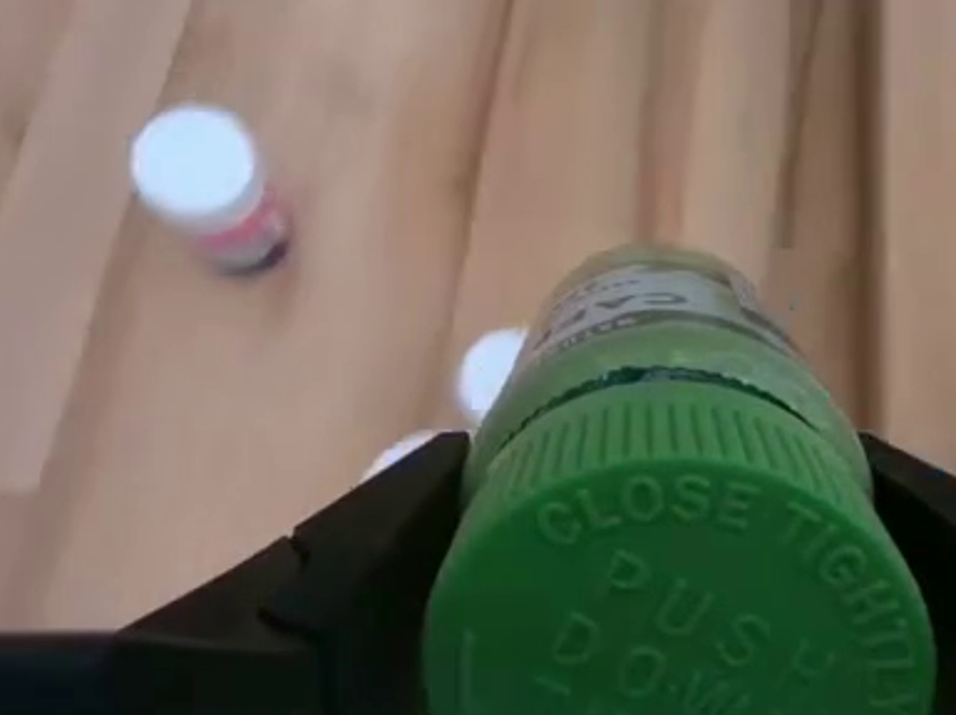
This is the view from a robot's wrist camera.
Q: Determine the distance from the small white bottle near (207,194) to the green bottle near (676,616). I need it in centimeters. Tell me briefly.
A: I'd say 24.3 centimeters.
Q: What width must the gripper clear to close on the small white bottle near (207,194), in centimeters? Tell me briefly.
A: The small white bottle near (207,194): about 3.6 centimeters.
Q: Please identify which of the green bottle near (676,616) and the small white bottle near (207,194) is nearest the camera. Tell me briefly.
A: The green bottle is the nearer one.
